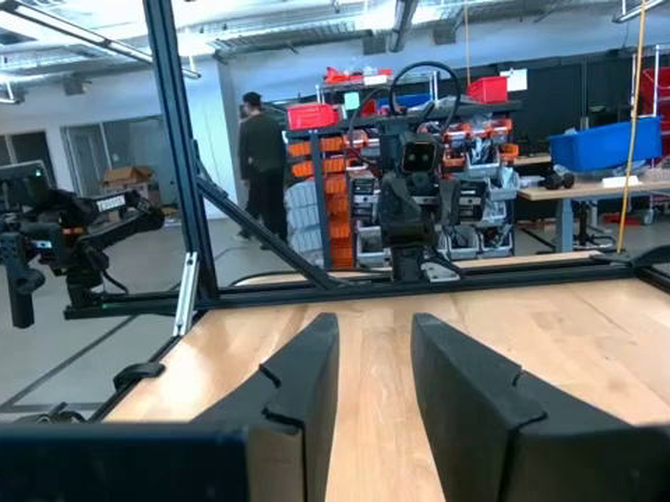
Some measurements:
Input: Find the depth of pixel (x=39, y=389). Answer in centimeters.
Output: 230.4
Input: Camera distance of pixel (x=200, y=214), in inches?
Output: 29.9
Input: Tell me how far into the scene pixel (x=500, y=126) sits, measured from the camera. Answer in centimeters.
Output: 210.4
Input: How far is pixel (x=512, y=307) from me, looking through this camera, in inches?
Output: 26.0
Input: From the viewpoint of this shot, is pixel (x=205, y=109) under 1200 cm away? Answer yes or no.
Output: yes
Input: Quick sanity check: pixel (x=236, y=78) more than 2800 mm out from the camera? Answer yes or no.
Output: yes
